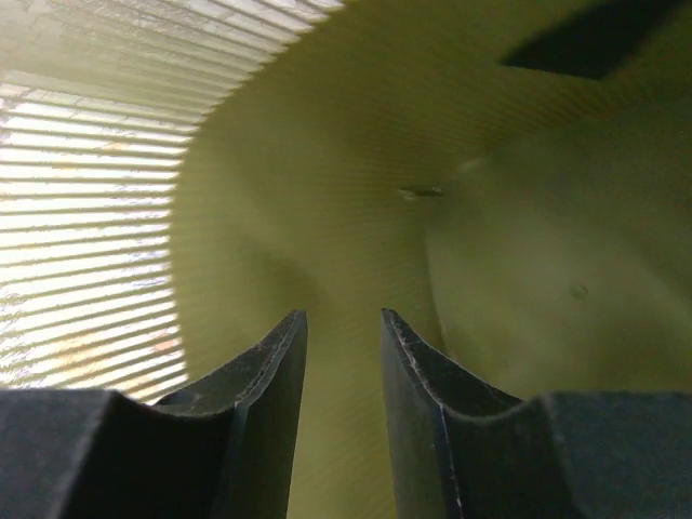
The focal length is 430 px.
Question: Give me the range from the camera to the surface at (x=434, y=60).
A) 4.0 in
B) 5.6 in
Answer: B) 5.6 in

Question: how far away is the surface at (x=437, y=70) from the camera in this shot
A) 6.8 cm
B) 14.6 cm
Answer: B) 14.6 cm

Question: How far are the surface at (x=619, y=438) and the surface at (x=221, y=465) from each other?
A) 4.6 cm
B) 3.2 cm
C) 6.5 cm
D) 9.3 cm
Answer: A) 4.6 cm

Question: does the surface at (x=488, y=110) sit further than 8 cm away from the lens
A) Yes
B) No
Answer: A) Yes

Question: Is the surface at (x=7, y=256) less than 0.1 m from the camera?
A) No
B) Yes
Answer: A) No

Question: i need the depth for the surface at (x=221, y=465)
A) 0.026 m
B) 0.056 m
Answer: B) 0.056 m

